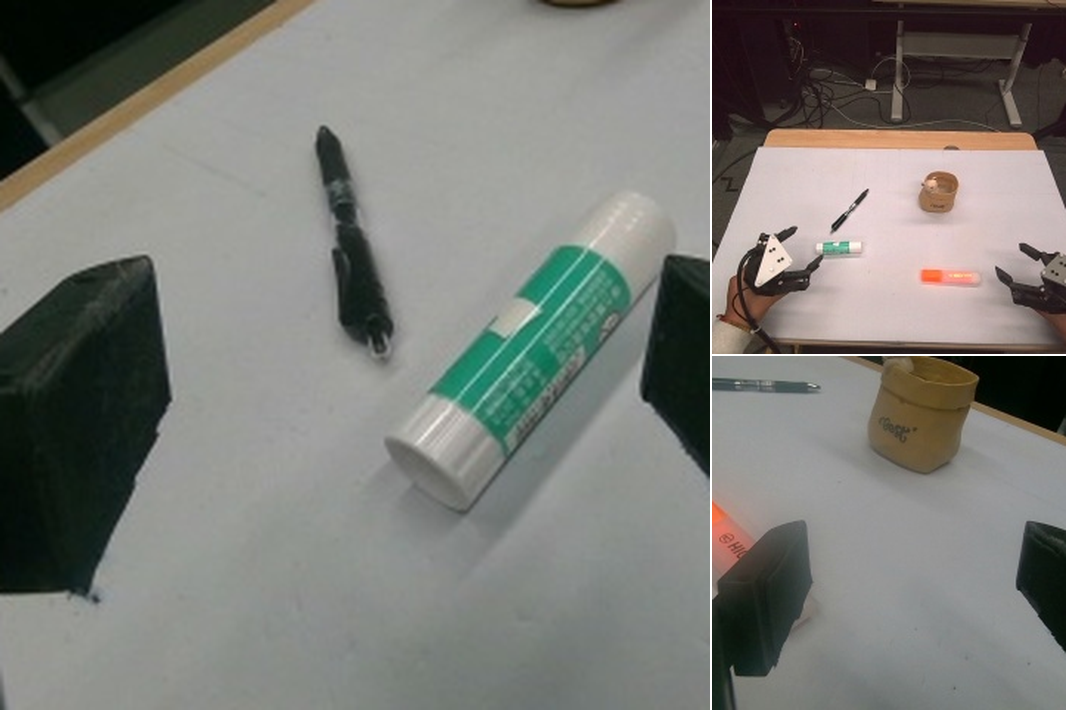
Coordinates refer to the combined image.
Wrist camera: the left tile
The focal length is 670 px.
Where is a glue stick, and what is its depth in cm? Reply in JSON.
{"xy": [530, 349], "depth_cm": 16.1}
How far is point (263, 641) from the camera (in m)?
0.157
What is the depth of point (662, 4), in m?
0.298
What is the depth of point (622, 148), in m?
0.239
